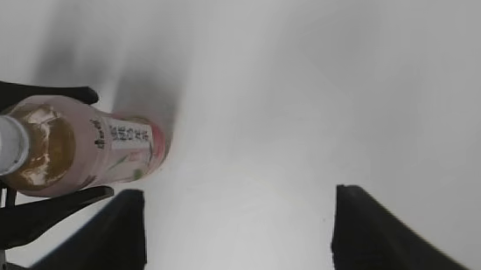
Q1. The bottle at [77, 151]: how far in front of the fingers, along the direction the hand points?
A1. In the gripper's forward direction, the gap from the tips to the bottle at [77, 151] measures 12.0 cm.

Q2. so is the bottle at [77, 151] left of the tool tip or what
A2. yes

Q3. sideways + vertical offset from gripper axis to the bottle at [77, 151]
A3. To center the bottle at [77, 151] on the tool axis, the gripper moves 9.0 cm left and 3.9 cm down.

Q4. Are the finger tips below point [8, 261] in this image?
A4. No.

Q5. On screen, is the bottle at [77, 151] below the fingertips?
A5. No.

